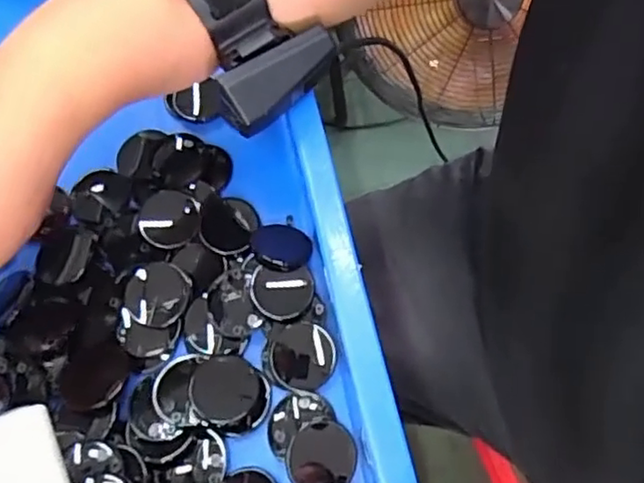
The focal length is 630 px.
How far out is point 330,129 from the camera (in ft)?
4.112

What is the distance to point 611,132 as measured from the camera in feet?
0.983

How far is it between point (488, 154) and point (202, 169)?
0.888 feet

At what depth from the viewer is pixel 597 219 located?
0.327 metres

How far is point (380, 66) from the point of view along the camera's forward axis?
1004 millimetres

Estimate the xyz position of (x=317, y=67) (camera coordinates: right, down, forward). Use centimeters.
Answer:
(-0.2, -9.7, 33.3)

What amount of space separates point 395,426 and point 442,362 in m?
0.215

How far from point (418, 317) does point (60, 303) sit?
260mm

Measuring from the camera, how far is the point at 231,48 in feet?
1.066

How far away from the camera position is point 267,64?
324mm

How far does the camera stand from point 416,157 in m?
1.270

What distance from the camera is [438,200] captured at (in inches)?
20.72

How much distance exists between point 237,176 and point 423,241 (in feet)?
0.553

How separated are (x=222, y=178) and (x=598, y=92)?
0.247m

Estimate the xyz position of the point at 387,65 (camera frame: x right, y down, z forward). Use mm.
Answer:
(110, -295, 996)

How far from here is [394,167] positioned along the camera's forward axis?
4.157 feet

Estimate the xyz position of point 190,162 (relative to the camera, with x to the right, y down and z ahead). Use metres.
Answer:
(-0.086, -0.056, 0.421)
